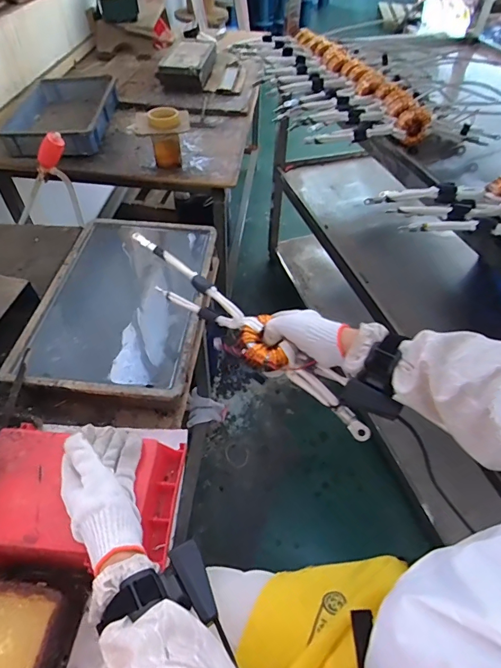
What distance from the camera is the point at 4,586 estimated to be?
446mm

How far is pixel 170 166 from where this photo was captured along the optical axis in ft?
4.10

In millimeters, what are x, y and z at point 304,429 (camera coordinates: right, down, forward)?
(206, 366, 1499)

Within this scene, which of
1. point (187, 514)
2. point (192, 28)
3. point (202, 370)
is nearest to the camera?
point (187, 514)

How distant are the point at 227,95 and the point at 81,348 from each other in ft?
4.46

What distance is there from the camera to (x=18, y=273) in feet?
2.89

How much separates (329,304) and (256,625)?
1.41 meters

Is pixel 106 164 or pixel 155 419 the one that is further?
pixel 106 164

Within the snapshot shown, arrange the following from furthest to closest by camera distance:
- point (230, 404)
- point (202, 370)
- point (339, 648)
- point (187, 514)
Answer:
point (230, 404) > point (202, 370) > point (187, 514) > point (339, 648)

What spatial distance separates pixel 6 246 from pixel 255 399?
102.7cm

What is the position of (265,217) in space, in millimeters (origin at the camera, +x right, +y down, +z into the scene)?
(90, -717, 2417)

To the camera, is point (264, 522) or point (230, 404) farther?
point (230, 404)

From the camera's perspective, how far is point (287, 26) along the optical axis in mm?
1303

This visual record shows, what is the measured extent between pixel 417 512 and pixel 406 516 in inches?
1.57

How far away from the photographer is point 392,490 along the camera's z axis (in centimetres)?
133.7

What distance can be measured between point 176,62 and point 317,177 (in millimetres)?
728

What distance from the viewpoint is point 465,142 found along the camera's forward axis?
943 millimetres

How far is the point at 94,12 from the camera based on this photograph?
1.86 metres

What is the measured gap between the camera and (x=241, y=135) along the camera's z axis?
55.08 inches

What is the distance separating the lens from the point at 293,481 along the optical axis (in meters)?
1.36

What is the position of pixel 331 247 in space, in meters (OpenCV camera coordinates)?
(0.292, -0.312, 1.418)

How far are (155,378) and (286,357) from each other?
0.23m

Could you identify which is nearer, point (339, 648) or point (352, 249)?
point (339, 648)
